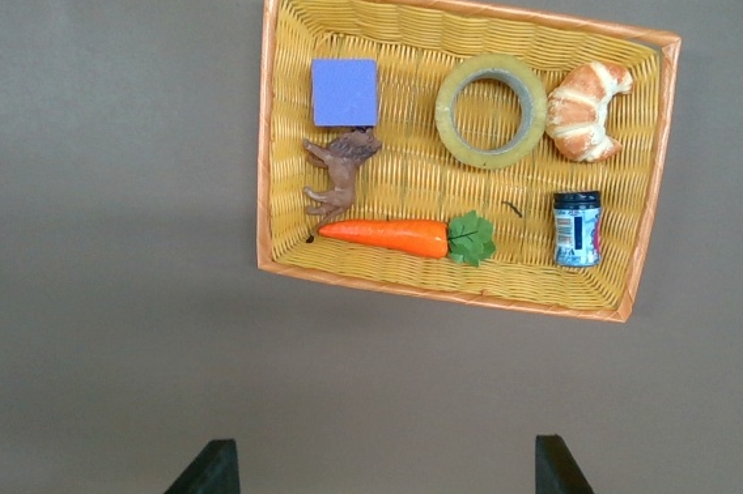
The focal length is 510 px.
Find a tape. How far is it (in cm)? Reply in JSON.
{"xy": [504, 68], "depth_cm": 48.2}
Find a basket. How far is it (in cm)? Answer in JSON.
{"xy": [416, 35], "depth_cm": 50.2}
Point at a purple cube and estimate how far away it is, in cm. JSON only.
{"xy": [344, 82], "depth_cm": 47.2}
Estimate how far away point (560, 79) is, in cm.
52.9
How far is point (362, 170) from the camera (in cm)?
55.2
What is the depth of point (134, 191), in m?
0.562
